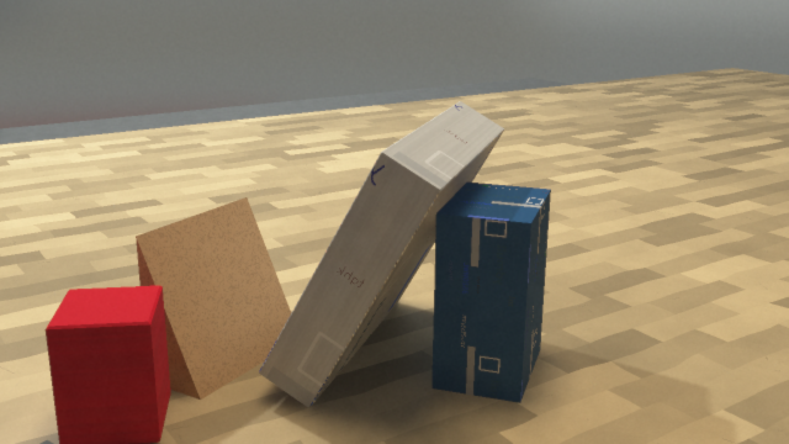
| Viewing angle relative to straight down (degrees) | 73 |
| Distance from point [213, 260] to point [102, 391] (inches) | 4.0 |
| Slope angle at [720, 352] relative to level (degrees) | 0 |
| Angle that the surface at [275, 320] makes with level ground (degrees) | 65 |
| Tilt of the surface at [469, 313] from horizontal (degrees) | 90 |
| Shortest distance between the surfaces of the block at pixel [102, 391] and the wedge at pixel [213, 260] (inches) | 0.2 |
